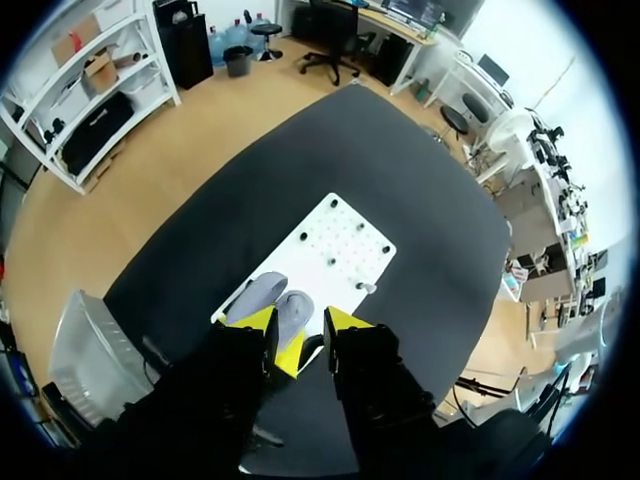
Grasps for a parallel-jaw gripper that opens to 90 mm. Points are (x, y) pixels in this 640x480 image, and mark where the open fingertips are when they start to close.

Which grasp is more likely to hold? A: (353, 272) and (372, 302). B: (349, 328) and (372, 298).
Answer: A

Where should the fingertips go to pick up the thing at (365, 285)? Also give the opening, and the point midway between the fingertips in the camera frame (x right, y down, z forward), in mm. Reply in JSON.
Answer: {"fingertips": [[356, 295], [369, 279]], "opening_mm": 35, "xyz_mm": [88, 87, 322]}

